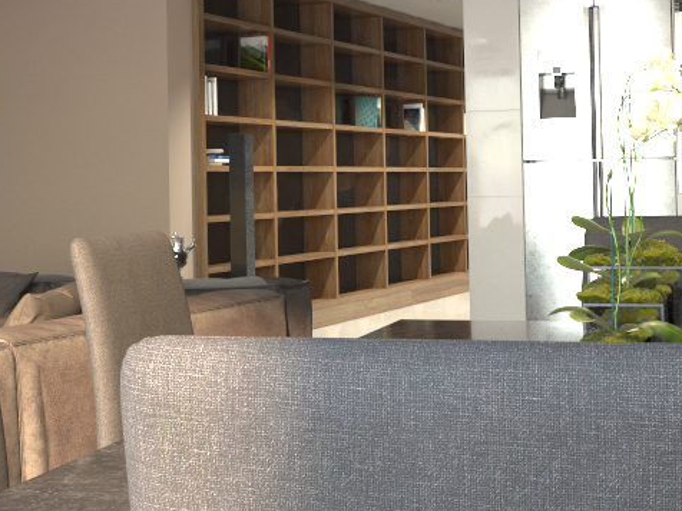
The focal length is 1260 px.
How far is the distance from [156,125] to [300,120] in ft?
7.03

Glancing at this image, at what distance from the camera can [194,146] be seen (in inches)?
307

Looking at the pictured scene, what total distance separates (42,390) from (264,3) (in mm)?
5661

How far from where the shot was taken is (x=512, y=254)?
24.4ft

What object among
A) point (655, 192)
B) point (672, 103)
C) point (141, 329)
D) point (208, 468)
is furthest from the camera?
point (655, 192)

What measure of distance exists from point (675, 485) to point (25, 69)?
7.80 meters

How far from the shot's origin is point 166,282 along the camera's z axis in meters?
2.47

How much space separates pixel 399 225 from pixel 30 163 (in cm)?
408

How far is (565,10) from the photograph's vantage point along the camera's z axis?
23.8 ft

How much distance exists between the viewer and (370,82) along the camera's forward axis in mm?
10312

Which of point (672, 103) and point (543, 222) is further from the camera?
point (543, 222)

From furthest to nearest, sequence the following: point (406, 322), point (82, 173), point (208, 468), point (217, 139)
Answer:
point (217, 139) > point (82, 173) > point (406, 322) > point (208, 468)

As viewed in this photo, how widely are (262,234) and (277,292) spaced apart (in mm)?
4140

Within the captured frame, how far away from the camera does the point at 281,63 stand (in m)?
9.29

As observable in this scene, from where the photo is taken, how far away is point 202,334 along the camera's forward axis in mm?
4035

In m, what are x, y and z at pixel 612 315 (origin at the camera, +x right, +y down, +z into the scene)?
(0.38, 0.08, 1.77)

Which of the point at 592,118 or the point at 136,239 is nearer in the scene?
the point at 136,239

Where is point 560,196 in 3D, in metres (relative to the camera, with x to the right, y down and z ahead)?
(1.28, -0.34, 7.32)

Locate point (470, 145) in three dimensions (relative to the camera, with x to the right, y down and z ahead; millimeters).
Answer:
(773, -658, 7458)

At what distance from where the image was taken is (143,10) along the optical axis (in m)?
7.59

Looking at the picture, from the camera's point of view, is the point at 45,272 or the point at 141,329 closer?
the point at 141,329

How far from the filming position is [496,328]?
2.49 m

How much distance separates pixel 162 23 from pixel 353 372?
7.08 meters
